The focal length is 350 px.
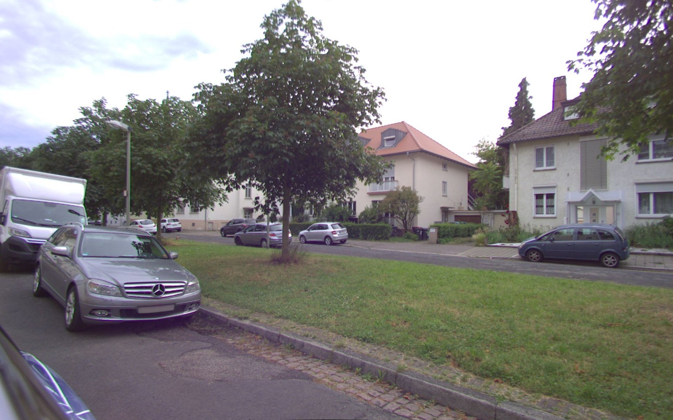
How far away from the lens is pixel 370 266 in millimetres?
11110

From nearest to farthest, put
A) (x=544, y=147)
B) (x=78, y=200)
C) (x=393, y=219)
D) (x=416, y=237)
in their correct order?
(x=78, y=200), (x=544, y=147), (x=416, y=237), (x=393, y=219)

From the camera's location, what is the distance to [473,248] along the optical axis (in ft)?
68.9

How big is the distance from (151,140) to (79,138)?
9934 mm

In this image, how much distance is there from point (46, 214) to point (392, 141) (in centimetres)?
2709

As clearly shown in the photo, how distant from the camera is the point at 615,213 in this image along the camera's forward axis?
19.9 meters

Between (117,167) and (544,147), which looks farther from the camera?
(544,147)

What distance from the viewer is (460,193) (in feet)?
114

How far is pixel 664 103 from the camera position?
22.8 feet

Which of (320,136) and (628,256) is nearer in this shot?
(320,136)

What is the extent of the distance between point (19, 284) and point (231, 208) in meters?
37.6

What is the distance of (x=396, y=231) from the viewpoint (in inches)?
1132

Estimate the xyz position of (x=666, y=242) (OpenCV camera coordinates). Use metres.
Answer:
(16.10, 1.57, 16.79)

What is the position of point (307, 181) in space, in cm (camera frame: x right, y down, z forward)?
(-87, -99, 1293)

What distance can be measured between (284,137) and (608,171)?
20836mm

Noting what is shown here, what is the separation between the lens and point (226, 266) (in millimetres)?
10975

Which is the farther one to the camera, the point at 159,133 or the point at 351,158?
the point at 159,133

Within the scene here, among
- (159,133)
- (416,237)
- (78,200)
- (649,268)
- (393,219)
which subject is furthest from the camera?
(393,219)

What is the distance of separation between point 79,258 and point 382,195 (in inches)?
1040

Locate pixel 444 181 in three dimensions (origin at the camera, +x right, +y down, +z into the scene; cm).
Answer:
(1034, -243, 3200)

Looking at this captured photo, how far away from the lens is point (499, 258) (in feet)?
55.7

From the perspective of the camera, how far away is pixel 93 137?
2181 centimetres

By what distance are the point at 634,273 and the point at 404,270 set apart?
9.28 metres
